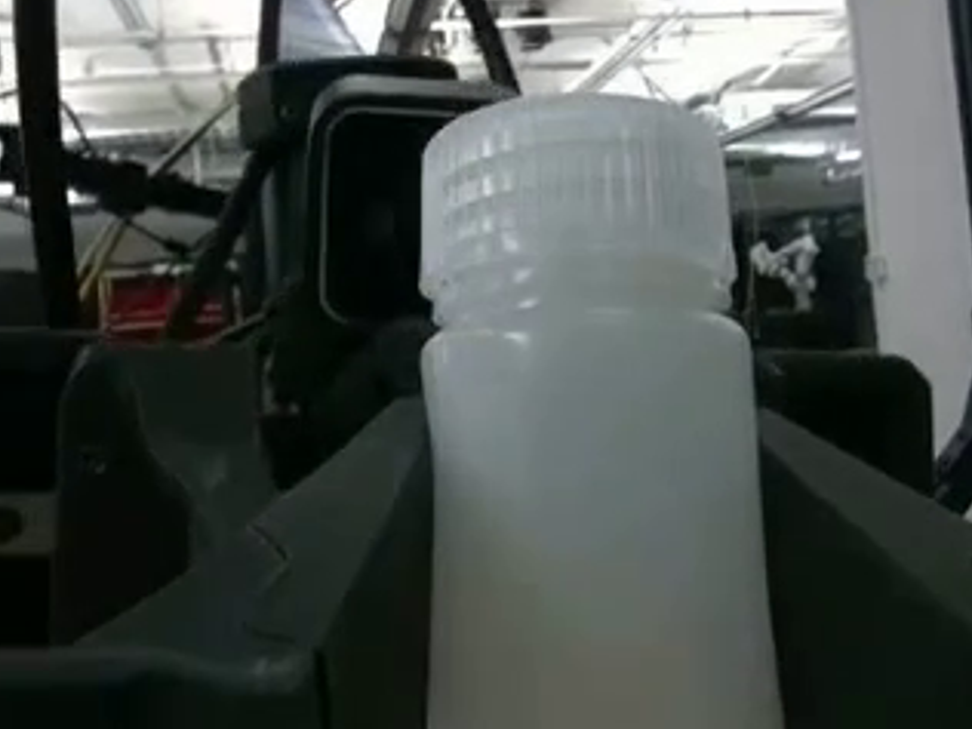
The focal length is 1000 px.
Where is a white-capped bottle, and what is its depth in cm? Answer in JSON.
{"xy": [604, 678], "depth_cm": 8.4}
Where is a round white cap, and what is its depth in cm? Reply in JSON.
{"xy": [570, 176], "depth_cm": 9.2}
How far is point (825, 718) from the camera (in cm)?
8.7
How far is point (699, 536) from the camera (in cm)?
8.7
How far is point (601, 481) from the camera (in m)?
0.086
